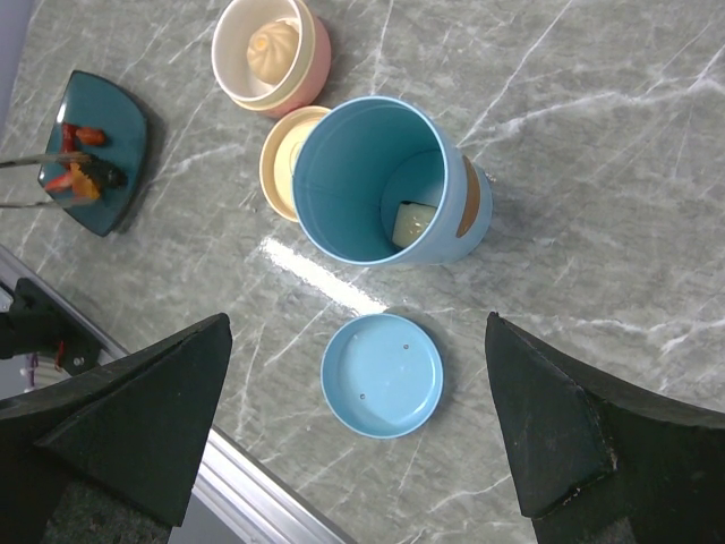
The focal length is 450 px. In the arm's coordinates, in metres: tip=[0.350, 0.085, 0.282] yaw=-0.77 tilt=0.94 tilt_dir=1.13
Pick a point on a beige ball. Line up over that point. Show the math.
Beige ball: pixel (273, 44)
Spot straight below the gripper: (493, 289)
Offset right in the picture ≈ -0.197 m
Offset up in the picture ≈ 0.232 m
Picture right, in the arm's axes = (cos(yaw), sin(yaw)) = (cos(-0.77), sin(-0.77)) = (0.718, -0.696)
Picture up, in the arm's axes = (-sin(yaw), cos(yaw)) = (0.696, 0.718)
Move = offset right × picture right + offset up × picture up = -0.197 × (0.718, -0.696) + 0.232 × (0.696, 0.718) = (0.020, 0.304) m
Target = tip + move = (0.350, 0.085) + (0.020, 0.304) = (0.370, 0.389) m
Length of the move = √(0.020² + 0.304²) = 0.305 m
Lined up before the move (within 0.02 m)? 0.305 ≥ 0.02, so no
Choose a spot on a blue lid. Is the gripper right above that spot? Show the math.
Blue lid: pixel (381, 374)
Spot straight below the gripper: (493, 289)
Offset right in the picture ≈ -0.103 m
Offset up in the picture ≈ -0.083 m
Picture right, in the arm's axes = (cos(yaw), sin(yaw)) = (cos(-0.77), sin(-0.77)) = (0.718, -0.696)
Picture up, in the arm's axes = (-sin(yaw), cos(yaw)) = (0.696, 0.718)
Move = offset right × picture right + offset up × picture up = -0.103 × (0.718, -0.696) + (-0.083) × (0.696, 0.718) = (-0.132, 0.012) m
Target = tip + move = (0.350, 0.085) + (-0.132, 0.012) = (0.218, 0.097) m
Length of the move = √((-0.132)² + 0.012²) = 0.133 m
Lined up (within 0.02 m)? 0.133 ≥ 0.02, so no
